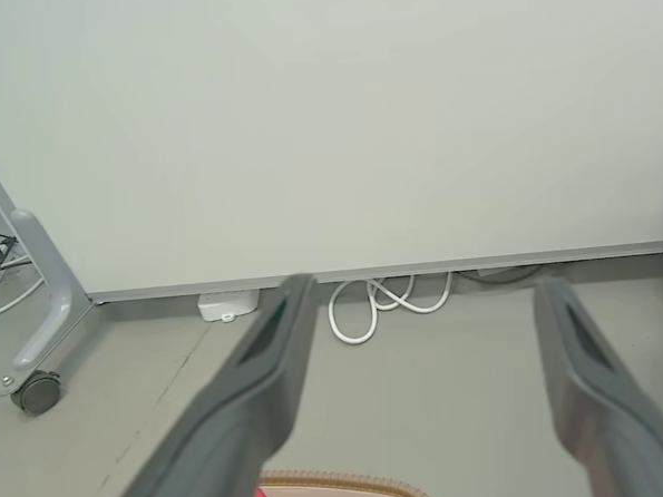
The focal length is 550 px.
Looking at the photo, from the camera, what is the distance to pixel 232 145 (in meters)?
0.757

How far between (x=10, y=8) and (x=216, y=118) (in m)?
0.264

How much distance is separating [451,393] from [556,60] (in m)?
0.425

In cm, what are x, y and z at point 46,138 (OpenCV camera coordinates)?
(-38.4, -14.9, 82.0)

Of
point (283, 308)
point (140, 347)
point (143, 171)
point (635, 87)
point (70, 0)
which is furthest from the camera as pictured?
point (140, 347)

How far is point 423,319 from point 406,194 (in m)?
0.200

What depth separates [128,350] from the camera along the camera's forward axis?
0.951 m

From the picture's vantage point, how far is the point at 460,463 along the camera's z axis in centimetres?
59.5

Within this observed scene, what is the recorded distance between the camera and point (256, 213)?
2.670 feet

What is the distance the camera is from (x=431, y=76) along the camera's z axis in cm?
64.2

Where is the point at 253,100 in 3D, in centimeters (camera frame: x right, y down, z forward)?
(-9.5, -18.5, 71.4)

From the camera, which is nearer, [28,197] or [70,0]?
[70,0]

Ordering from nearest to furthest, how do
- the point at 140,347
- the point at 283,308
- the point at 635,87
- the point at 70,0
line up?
the point at 283,308, the point at 635,87, the point at 70,0, the point at 140,347

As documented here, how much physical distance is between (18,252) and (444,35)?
1143mm

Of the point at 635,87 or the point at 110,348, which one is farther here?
the point at 110,348

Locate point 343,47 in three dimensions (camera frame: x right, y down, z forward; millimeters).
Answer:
(15, -235, 649)

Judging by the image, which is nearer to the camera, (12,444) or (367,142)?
(367,142)

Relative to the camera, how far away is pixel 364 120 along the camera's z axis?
69.4cm

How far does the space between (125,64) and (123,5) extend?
0.071 metres

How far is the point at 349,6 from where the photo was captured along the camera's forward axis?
0.621 m

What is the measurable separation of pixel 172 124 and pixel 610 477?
76.0 cm

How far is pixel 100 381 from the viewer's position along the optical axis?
2.956 feet

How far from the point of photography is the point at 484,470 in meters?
0.579
